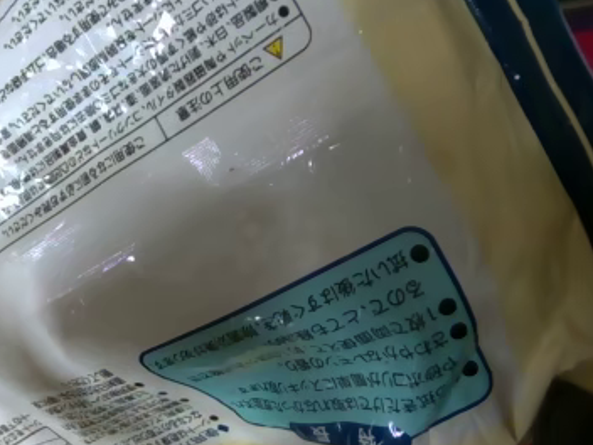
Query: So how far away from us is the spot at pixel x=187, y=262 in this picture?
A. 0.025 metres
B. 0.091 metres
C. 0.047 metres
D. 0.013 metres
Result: B. 0.091 metres
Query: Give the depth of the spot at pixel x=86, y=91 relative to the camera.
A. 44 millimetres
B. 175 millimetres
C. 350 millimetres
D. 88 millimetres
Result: D. 88 millimetres
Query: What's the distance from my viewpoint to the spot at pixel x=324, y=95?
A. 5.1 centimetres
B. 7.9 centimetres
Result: B. 7.9 centimetres
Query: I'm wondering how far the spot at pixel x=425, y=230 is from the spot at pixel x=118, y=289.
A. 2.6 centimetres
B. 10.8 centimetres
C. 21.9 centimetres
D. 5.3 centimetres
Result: D. 5.3 centimetres
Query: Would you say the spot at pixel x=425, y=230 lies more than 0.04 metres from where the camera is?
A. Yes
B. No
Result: A. Yes
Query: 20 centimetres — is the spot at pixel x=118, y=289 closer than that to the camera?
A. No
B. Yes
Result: B. Yes
